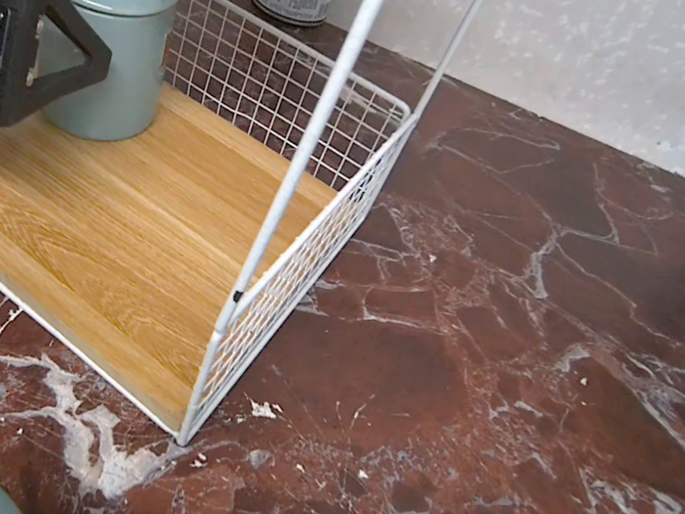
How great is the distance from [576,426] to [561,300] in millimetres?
89

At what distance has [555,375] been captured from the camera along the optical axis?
0.394m

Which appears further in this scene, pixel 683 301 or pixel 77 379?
pixel 683 301

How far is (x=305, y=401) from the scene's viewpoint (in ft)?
1.024

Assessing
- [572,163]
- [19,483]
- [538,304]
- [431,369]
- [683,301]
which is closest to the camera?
[19,483]

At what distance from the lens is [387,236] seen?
418mm

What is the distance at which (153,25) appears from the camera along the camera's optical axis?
32.0 cm

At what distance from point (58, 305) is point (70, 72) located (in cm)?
10.5

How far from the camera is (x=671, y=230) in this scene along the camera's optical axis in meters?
0.547

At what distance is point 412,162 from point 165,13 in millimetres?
225

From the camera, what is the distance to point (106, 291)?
0.290 metres

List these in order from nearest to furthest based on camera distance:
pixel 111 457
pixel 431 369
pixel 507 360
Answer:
pixel 111 457, pixel 431 369, pixel 507 360

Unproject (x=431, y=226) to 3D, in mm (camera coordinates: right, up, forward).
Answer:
(54, 20, 443)

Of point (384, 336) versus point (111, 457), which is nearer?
point (111, 457)

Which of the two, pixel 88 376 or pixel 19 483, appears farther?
pixel 88 376

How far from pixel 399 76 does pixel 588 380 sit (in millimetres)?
285

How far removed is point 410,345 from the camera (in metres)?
0.365

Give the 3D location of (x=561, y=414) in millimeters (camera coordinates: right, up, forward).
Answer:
(110, -78, 375)

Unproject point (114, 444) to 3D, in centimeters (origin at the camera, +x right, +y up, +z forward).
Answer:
(-10.0, -7.6, 25.8)

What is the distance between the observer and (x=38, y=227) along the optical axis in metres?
0.297

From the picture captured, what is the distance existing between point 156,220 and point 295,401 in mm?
119

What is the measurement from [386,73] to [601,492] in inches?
13.62

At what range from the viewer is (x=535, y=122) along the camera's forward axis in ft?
1.946
